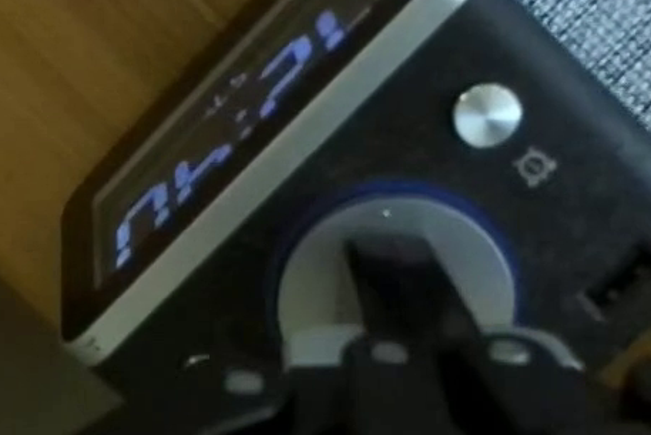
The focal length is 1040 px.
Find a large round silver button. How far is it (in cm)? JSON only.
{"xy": [316, 273], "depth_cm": 17.2}
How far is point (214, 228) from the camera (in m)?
0.175
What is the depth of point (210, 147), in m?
0.199
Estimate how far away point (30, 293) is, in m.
0.252
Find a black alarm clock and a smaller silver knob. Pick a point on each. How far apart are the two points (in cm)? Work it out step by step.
Black alarm clock: at (391, 124), depth ≈ 16.7 cm
Smaller silver knob: at (486, 116), depth ≈ 16.5 cm
Difference in the image plane ≈ 1.5 cm
Depth difference = 16.7 − 16.5 = 0.2 cm
Distance = √(difference in the image plane² + depth difference²) = √(1.5² + 0.2²) = 1.5 cm
